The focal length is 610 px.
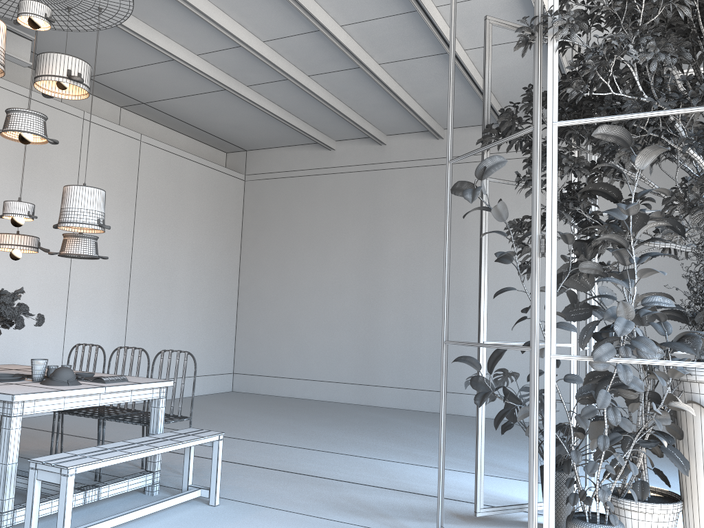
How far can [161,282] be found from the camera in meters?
9.18

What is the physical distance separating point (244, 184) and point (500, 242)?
4786 mm

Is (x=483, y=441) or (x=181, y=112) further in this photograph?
(x=181, y=112)

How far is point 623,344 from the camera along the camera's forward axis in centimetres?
276

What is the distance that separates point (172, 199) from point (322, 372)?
363 centimetres

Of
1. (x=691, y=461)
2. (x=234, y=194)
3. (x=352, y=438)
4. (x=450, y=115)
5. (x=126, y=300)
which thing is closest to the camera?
(x=691, y=461)

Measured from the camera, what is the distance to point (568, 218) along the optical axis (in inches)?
133

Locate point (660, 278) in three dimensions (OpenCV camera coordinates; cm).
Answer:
(401, 18, 793)

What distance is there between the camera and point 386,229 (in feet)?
31.9

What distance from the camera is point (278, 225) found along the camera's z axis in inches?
419

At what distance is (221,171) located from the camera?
10.5 metres

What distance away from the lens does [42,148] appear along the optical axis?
24.3 ft

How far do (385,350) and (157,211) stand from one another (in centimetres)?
406

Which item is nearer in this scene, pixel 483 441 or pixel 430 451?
pixel 483 441

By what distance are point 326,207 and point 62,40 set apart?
466 cm

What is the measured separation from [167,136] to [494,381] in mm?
7418

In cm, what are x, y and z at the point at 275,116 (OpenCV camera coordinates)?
(-111, -213, 880)

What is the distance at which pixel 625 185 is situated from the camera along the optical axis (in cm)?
824

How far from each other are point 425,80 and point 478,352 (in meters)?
4.65

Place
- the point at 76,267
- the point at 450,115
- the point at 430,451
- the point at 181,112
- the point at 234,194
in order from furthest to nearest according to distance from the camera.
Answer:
the point at 234,194 > the point at 181,112 > the point at 76,267 > the point at 430,451 > the point at 450,115

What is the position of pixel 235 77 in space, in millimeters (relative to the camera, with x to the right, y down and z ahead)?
(-1487, -2382, 7782)

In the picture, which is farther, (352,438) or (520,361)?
(520,361)

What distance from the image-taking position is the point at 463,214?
9.19m
